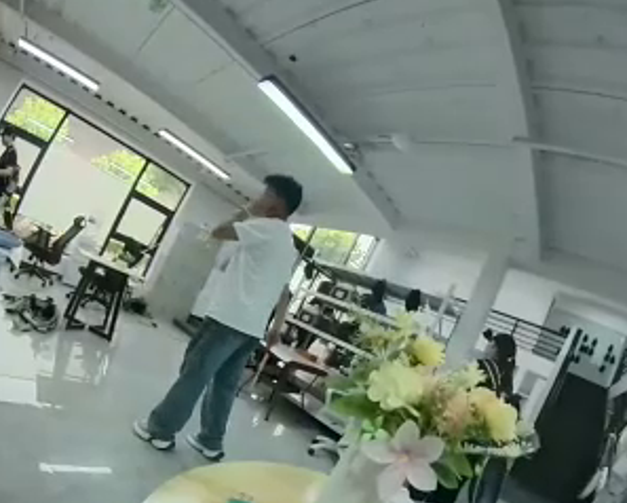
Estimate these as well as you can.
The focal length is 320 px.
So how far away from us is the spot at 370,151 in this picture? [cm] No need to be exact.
approximately 342 centimetres
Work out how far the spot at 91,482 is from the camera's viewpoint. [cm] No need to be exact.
approximately 110 centimetres
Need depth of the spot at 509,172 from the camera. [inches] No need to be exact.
approximately 98 inches
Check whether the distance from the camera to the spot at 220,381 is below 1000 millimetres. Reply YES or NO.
NO
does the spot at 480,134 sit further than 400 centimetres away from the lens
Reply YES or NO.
NO
